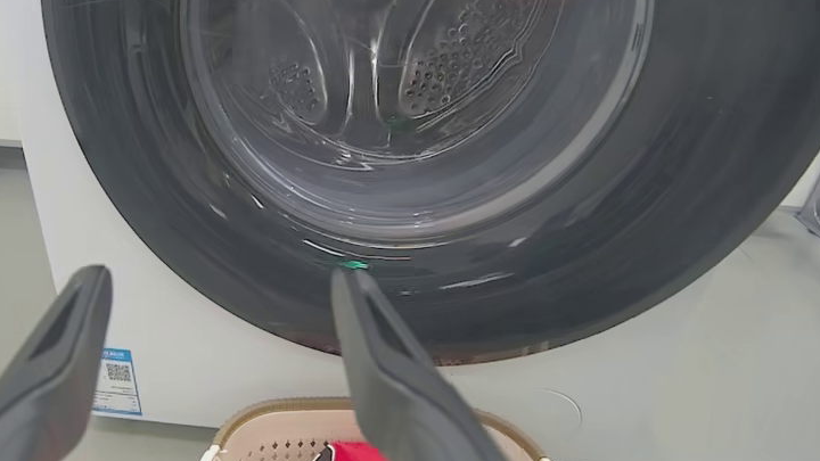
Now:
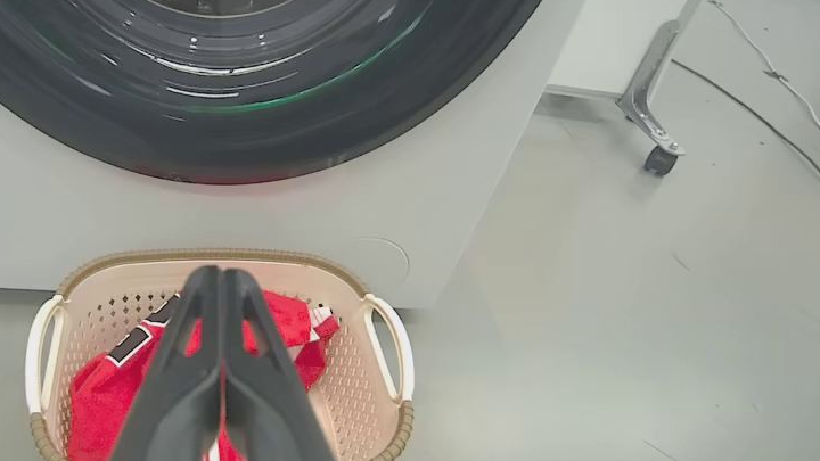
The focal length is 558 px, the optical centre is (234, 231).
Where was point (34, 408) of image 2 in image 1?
out of view
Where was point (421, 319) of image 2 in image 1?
out of view
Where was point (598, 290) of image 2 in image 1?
[805, 445]
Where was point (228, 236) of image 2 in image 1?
hidden
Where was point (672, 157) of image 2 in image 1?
out of view
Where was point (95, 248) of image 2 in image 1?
[244, 389]
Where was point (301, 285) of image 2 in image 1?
hidden
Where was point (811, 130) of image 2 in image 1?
out of view
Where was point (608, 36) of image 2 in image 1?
hidden
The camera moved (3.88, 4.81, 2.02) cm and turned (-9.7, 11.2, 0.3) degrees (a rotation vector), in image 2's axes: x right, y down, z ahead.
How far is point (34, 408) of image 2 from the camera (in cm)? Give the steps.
In image 1: out of view, so can't triangulate
Estimated depth ≈ 37.6 cm
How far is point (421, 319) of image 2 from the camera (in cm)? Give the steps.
In image 1: out of view, so can't triangulate
Estimated depth ≈ 67.2 cm
